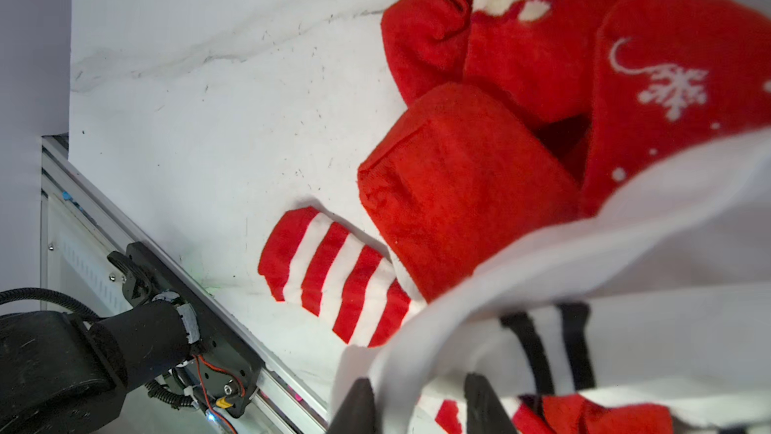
For the Santa sock at <704, 73>, what's the left/right correction for the gripper? Tell me briefly.
=> 3.6 inches to the right, approximately.
How far ahead, along the approach direction, is the Santa sock at <704, 73> from the gripper fingers? Answer in a sentence.
=> I'd say 2.1 inches.
